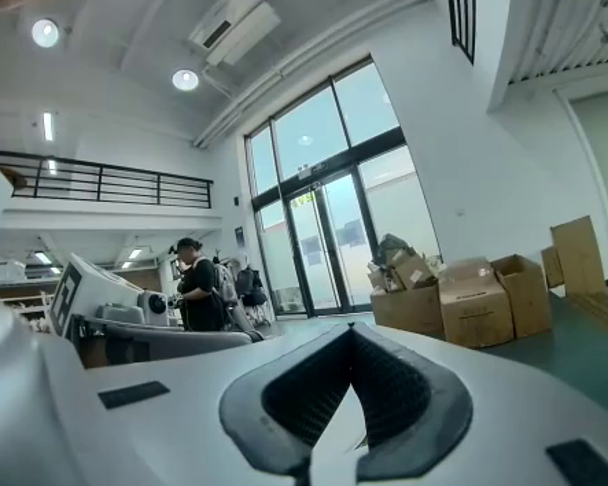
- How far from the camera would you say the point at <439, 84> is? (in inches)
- 78.5 in.
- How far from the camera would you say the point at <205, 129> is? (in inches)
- 178.5 in.
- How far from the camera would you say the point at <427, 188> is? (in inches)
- 90.9 in.
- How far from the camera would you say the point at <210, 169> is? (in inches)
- 203.4 in.
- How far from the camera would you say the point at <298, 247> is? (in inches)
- 156.1 in.
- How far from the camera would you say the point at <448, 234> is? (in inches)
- 86.3 in.
